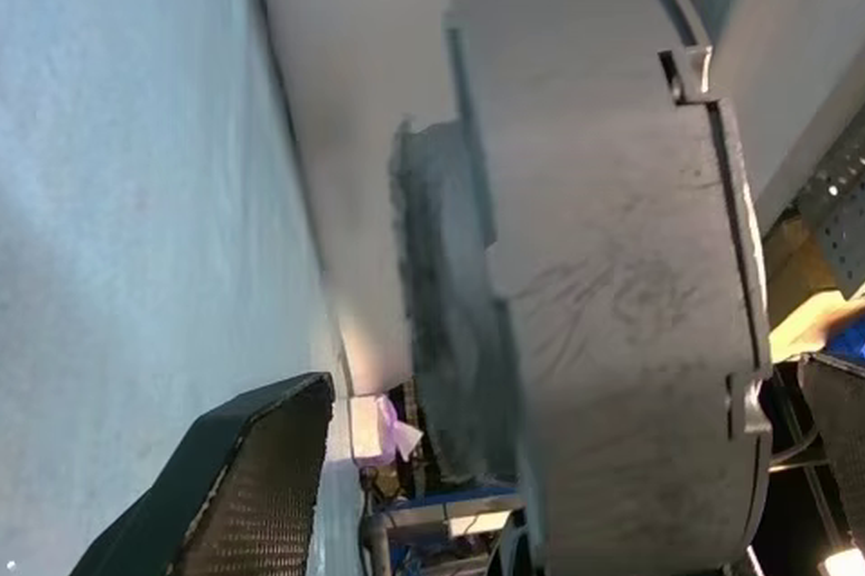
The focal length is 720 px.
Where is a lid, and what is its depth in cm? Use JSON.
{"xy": [717, 215], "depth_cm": 8.5}
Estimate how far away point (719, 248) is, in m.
0.085
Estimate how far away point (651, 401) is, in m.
0.086
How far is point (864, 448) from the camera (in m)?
0.089
